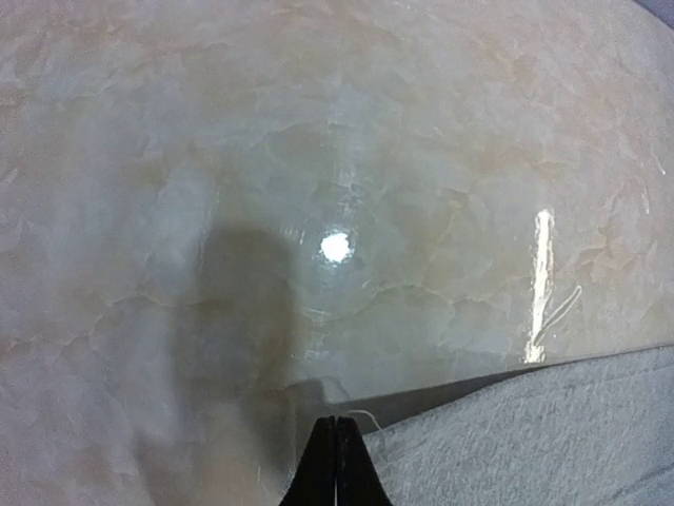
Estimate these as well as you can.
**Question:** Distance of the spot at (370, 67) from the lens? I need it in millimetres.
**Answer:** About 140 mm.

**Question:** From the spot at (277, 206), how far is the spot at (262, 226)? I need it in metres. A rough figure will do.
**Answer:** Close to 0.01 m.

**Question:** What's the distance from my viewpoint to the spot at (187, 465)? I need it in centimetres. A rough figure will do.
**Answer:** I'd say 12 cm.

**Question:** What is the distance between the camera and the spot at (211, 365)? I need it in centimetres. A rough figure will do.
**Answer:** Somewhere near 13 cm.

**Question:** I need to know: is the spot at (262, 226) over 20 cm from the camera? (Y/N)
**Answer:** N

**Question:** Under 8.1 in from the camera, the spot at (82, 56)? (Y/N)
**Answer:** Y

